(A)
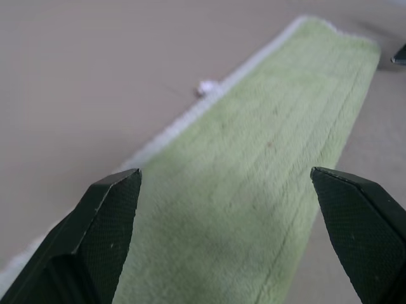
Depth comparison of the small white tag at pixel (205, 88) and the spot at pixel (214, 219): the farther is the small white tag at pixel (205, 88).
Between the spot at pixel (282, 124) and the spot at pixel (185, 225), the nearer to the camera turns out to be the spot at pixel (185, 225).
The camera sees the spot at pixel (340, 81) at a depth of 239 mm.
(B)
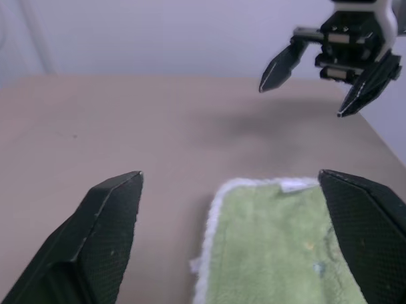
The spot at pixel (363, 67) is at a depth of 232 mm.
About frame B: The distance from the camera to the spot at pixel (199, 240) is 216 mm.
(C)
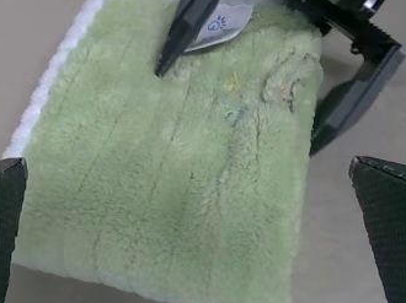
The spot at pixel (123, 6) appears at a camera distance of 234 mm.
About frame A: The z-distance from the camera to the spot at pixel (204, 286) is 113 mm.
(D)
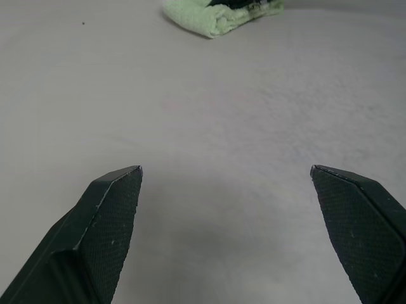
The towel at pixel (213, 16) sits 310 mm from the camera.
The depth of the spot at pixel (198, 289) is 130 mm.
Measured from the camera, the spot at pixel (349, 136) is 194 mm away.
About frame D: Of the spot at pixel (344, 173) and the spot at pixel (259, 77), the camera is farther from the spot at pixel (259, 77).
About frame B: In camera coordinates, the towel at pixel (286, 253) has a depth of 200 mm.
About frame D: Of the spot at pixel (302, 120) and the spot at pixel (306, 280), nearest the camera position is the spot at pixel (306, 280).
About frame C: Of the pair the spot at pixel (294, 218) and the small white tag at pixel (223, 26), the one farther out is the small white tag at pixel (223, 26).
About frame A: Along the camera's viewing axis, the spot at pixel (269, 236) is 129 mm out.
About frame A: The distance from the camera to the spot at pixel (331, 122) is 196 mm.
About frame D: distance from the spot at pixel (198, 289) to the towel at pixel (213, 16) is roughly 303 mm
